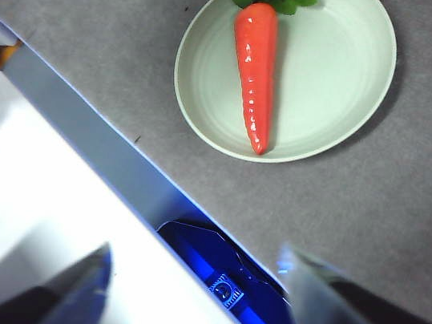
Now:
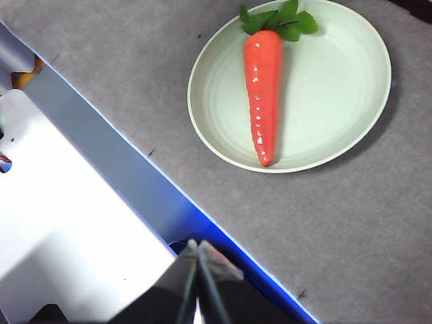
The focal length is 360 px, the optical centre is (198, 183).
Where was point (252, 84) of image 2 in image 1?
[244, 64]
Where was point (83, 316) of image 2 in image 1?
hidden
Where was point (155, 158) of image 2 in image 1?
[142, 145]
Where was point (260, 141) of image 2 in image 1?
[253, 127]
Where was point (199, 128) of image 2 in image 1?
[188, 113]
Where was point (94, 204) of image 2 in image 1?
[80, 194]
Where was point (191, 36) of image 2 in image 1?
[178, 9]
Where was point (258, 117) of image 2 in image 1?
[251, 101]
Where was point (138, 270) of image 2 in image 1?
[127, 264]
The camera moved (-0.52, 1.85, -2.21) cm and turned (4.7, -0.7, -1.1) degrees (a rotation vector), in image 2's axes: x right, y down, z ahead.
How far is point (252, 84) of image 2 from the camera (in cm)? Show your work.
In image 1: (244, 64)
Lens distortion: small
Corrected for the turn = (244, 64) rotated by (-4.7, 0.7, 1.1) degrees = (249, 97)
Parallax in y = 97 − 84 = 13 px
Pixels from centre = 97 − 183 = -86 px
Depth = (focal length × move down − pixels from centre × move ahead) / parallax = (360 × 1.85 − (-86) × (-2.21)) / 13 = (666 − 190.06) / 13 = 475.94 / 13 = 36.6 cm
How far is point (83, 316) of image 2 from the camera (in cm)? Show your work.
In image 1: hidden, so can't triangulate
Depth by eye ≈ 37.4 cm
